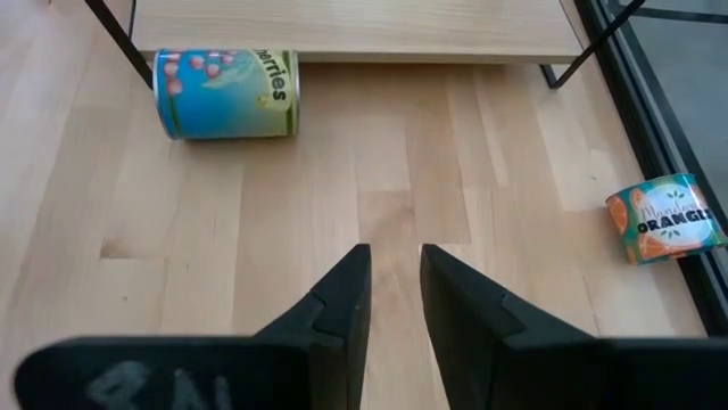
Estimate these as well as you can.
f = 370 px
Operator: Find the distance between the blue can and the camera.
Robot: approx. 26 cm
Operator: Could you tell me the width of the blue can?
Robot: approx. 6 cm
Operator: Estimate the actual length of the blue can.
Robot: approx. 10 cm
